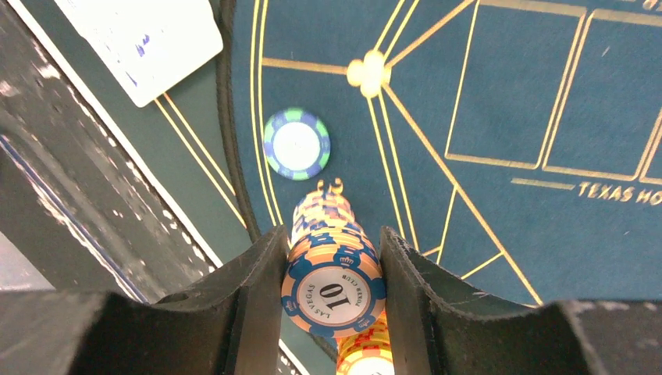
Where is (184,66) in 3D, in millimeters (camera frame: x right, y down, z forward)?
(-85, -70, 187)

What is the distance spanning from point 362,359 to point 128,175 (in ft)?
0.621

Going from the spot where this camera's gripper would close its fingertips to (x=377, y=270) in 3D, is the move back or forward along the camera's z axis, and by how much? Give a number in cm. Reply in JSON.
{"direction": "back", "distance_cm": 2.2}

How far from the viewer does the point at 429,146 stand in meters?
0.210

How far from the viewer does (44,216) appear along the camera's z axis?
9.12 inches

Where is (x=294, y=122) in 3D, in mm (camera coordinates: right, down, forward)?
(-25, -41, 198)

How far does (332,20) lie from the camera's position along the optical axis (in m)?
0.190

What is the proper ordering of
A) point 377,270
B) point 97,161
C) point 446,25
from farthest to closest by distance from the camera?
point 97,161 → point 446,25 → point 377,270

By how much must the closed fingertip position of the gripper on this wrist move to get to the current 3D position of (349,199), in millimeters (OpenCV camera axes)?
(10, -21, 75)

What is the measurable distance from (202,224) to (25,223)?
4.84 inches

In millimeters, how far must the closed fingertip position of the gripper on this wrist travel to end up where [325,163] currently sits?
72

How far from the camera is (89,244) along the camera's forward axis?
0.238 meters

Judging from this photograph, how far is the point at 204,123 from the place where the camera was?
0.699 feet

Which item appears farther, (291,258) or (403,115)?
(403,115)

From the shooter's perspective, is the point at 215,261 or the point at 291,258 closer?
the point at 291,258

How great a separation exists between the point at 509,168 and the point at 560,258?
7.8 centimetres

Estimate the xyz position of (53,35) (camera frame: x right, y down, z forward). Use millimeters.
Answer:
(-170, -93, 200)

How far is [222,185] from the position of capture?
0.226 m

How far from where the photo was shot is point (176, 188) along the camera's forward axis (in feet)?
0.749

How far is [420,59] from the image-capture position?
195mm

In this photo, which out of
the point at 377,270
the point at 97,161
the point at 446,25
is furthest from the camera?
the point at 97,161

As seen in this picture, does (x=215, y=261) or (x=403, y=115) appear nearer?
(x=403, y=115)

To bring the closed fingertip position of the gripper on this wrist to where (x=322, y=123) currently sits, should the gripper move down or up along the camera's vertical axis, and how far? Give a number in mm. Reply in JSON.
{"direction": "up", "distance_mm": 67}

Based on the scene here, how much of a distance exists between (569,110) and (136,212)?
0.287m

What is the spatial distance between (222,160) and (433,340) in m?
0.184

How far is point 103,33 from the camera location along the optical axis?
18.2 cm

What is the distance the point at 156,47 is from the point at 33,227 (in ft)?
0.529
